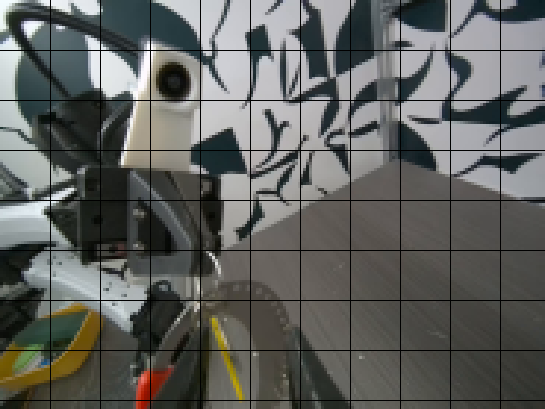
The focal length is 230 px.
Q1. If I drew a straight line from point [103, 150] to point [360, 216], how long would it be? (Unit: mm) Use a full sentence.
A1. A straight line from point [103, 150] to point [360, 216] would be 586 mm long.

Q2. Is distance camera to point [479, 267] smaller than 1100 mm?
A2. Yes

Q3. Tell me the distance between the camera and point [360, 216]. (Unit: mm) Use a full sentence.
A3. The distance between the lens and point [360, 216] is 627 mm.

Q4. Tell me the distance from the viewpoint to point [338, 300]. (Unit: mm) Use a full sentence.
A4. The camera depth at point [338, 300] is 460 mm.

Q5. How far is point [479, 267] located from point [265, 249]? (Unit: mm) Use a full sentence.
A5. Point [479, 267] and point [265, 249] are 430 mm apart.

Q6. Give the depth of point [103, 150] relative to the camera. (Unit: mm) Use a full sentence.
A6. By my estimate, point [103, 150] is 177 mm from the camera.

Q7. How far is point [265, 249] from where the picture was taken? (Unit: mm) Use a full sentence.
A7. The camera depth at point [265, 249] is 638 mm.

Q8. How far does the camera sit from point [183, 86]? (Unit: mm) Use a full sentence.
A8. From the viewpoint of this photo, point [183, 86] is 143 mm away.

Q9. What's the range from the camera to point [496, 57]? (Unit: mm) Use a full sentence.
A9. The distance from the camera to point [496, 57] comes out to 494 mm.

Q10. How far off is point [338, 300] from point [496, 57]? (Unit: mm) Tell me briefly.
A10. Straight-line distance, point [496, 57] to point [338, 300]: 534 mm.

